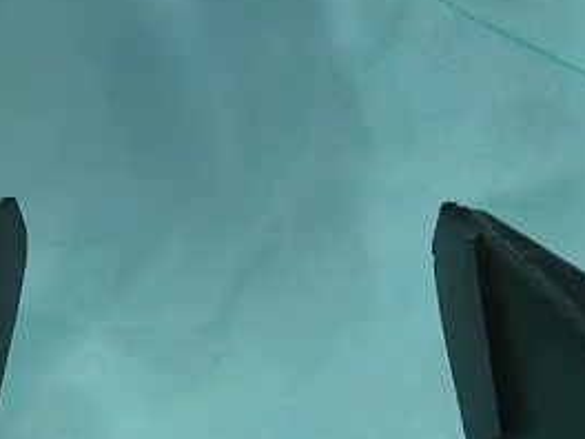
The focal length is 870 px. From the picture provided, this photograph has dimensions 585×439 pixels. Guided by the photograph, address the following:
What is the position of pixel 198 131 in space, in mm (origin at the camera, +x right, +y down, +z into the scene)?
(-21, -20, 190)

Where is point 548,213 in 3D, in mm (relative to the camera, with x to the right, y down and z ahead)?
(59, -2, 205)

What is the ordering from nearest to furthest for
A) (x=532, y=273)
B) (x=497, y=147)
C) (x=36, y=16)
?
(x=532, y=273) < (x=36, y=16) < (x=497, y=147)

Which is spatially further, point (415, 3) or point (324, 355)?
point (324, 355)

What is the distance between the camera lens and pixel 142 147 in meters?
0.191

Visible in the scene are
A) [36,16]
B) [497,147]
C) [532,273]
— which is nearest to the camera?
[532,273]

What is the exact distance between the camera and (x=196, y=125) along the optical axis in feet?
0.623

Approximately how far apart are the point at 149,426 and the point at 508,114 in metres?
0.115

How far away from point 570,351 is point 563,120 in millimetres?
113

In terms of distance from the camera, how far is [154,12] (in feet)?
0.588

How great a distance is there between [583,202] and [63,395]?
132 mm

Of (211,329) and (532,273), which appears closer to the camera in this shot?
(532,273)

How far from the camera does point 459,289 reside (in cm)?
14.1

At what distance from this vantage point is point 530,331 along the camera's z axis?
0.351 feet

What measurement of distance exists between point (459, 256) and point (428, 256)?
0.221ft

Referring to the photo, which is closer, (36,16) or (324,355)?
(36,16)

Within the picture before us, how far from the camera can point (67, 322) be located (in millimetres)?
206

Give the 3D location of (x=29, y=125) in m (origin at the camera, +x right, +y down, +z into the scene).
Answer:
(-0.058, -0.021, 0.187)

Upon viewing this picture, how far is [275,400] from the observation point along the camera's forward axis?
0.720ft

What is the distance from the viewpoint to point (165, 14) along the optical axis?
0.179 metres

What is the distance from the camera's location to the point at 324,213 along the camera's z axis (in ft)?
0.659

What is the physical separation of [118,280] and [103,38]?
0.187 ft

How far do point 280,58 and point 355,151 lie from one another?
2.7 cm
